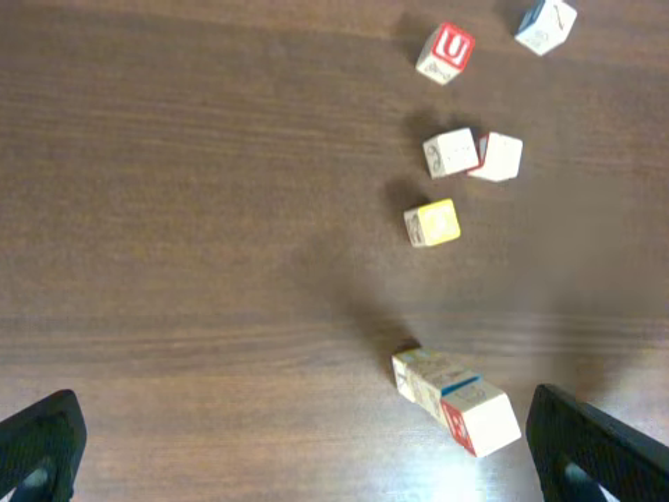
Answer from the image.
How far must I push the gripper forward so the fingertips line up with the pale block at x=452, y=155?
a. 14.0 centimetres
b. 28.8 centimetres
b
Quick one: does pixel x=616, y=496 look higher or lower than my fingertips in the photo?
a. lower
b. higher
a
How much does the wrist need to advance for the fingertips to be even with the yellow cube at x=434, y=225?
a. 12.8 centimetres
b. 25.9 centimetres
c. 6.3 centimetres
b
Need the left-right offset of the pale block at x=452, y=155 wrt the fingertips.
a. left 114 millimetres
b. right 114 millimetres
b
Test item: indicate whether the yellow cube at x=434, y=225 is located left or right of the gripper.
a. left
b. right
b
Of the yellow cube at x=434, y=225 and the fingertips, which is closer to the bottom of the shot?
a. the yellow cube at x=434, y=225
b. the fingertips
b
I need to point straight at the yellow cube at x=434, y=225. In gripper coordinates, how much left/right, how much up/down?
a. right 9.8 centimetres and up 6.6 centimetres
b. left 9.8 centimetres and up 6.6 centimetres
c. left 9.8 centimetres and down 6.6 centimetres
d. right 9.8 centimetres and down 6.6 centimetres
d
